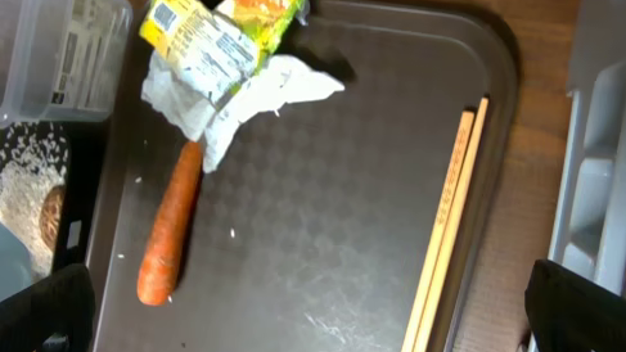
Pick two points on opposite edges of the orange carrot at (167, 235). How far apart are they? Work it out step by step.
True span ≈ 12.9 cm
Edges: (150, 305), (191, 143)
Span in the image = √((191 − 150)² + (305 − 143)²) = 167 px
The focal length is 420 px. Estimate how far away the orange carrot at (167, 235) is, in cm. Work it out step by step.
Distance = focal length × true span / span in the image = 420 × 12.9 / 167 = 32.4 cm
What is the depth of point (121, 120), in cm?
36.3
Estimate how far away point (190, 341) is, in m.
0.332
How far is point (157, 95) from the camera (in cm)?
34.5
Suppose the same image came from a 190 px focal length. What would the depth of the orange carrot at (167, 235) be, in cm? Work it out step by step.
Distance = focal length × true span / span in the image = 190 × 12.9 / 167 = 14.7 cm
